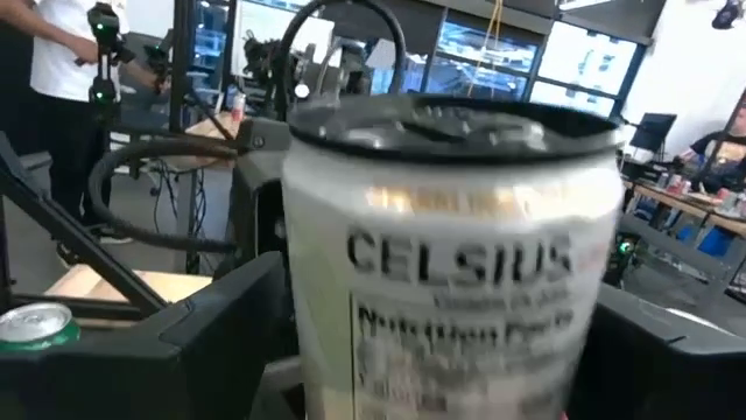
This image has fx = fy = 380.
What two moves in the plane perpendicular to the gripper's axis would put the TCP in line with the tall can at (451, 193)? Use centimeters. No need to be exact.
0 centimetres to the right, 4 centimetres up
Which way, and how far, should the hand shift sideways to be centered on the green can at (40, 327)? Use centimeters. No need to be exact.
32 centimetres to the left
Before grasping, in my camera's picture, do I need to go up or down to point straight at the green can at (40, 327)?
down
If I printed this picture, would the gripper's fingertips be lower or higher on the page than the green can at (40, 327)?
higher
